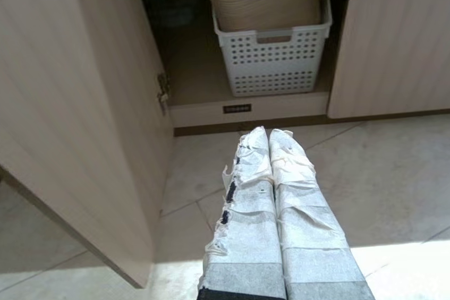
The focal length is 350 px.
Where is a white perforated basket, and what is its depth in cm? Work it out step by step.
Position in the image: (272, 58)
Endpoints: (224, 60), (326, 38)
Apparent size = sqrt((326 - 224)**2 + (60 - 38)**2) = 104 px
True size ~ 23.3 cm
Distance from the camera = focal length * true size / apparent size = 350 * 23.3 / 104 = 78.4 cm
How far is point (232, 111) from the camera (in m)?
0.863
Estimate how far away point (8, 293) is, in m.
0.731
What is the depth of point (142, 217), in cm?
66.2
